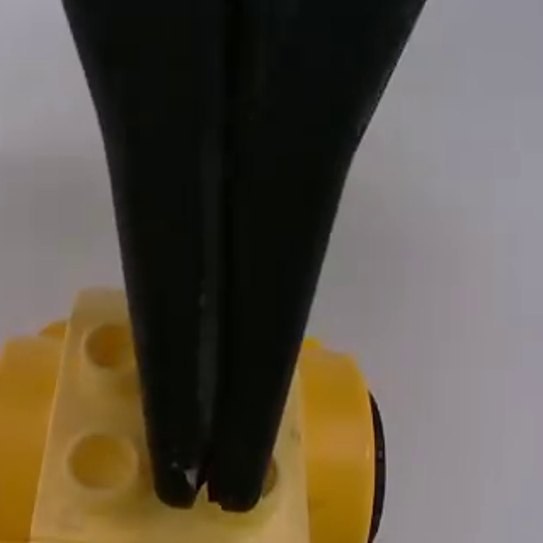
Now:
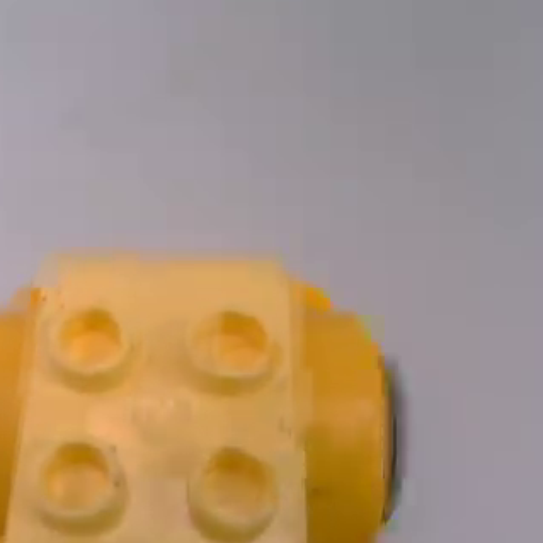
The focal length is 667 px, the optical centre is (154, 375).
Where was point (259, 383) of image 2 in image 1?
moved
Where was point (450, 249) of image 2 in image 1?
hidden
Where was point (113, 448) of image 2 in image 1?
moved
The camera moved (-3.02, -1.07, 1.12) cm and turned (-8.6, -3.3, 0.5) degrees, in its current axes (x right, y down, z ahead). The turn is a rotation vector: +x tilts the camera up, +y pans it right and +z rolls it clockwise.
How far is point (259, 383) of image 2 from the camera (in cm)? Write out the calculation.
In image 1: it moved, so can't triangulate
Estimated depth ≈ 7.3 cm
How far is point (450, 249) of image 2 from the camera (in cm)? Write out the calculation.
In image 1: hidden, so can't triangulate
Estimated depth ≈ 12.8 cm
